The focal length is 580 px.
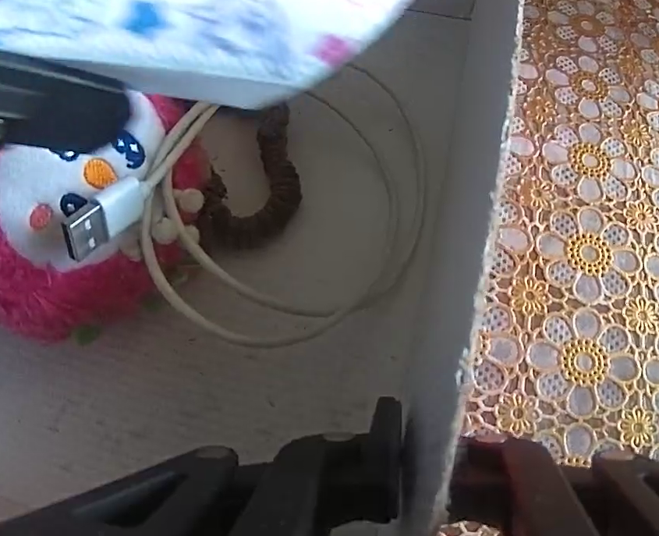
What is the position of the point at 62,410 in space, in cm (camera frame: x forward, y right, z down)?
(18.2, -9.5, 4.8)

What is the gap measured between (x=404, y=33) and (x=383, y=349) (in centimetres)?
14.4

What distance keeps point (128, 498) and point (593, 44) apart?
10.23 inches

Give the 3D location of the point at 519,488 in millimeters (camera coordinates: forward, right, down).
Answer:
(72, 26, 31)

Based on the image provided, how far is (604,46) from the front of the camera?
0.769 ft

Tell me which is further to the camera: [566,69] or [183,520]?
[566,69]

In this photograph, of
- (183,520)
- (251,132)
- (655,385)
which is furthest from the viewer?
(251,132)

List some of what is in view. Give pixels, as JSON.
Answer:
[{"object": "brown braided band", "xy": [284, 193]}, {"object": "pink plush toy", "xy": [39, 242]}, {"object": "white USB cable", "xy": [107, 220]}]

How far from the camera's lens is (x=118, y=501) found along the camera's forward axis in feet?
0.247

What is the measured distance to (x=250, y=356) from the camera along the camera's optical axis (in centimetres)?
20.1

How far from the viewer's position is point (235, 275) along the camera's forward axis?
214mm

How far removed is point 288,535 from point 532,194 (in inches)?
7.07

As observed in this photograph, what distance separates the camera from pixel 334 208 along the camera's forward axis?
220mm

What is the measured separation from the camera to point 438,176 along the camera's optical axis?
0.719 ft

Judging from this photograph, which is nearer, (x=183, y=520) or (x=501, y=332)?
(x=183, y=520)

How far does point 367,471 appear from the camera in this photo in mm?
88

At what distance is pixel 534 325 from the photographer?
19.2 cm
